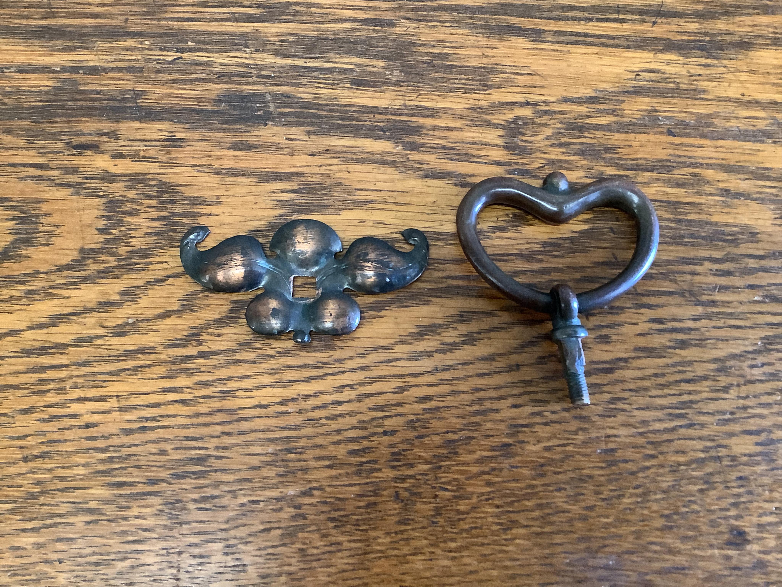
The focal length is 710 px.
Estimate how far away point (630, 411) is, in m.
0.184
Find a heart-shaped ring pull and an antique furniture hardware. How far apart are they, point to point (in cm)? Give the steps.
Heart-shaped ring pull: at (561, 212), depth ~ 19.0 cm
Antique furniture hardware: at (303, 261), depth ~ 19.0 cm
Difference in the image plane ~ 7.0 cm
Depth difference = 19.0 - 19.0 = 0.0 cm
Total distance = sqrt(difference in the image plane**2 + depth difference**2) = sqrt(7.0**2 + 0.0**2) = 7.0 cm
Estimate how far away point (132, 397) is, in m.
0.184
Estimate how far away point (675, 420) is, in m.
0.184
